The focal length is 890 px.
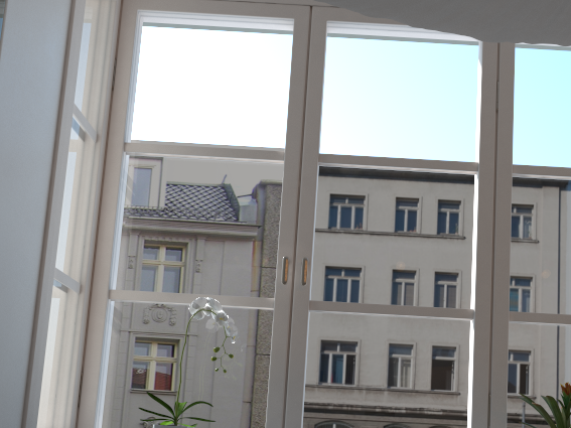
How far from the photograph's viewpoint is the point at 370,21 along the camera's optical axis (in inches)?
130

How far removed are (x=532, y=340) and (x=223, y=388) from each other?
67.6ft

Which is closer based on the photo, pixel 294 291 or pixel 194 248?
pixel 294 291

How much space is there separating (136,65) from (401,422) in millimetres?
29108

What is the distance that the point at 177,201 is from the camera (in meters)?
62.7

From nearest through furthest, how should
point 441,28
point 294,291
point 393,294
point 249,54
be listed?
point 441,28, point 294,291, point 249,54, point 393,294

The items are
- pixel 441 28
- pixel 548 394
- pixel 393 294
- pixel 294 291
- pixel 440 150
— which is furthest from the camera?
pixel 393 294

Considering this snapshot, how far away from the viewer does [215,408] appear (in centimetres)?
5910

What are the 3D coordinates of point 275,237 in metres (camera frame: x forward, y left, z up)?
(60.85, 0.66, -1.60)

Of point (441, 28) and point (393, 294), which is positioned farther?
point (393, 294)

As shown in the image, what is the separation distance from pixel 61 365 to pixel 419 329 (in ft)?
137

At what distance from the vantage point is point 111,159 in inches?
127

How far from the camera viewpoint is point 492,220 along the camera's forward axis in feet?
10.1

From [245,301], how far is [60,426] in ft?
53.3

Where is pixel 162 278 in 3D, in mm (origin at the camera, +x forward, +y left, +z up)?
(61899, 8396, -4468)

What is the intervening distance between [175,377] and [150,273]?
7.38 m

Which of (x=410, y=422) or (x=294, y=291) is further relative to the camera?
(x=410, y=422)

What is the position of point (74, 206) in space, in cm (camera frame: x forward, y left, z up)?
(3231, 742, 20)

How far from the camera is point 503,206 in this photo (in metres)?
3.09

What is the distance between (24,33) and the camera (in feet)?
8.09

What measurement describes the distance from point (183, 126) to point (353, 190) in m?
31.0

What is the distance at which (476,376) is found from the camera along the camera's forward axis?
2.94m

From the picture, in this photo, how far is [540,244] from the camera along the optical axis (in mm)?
55781
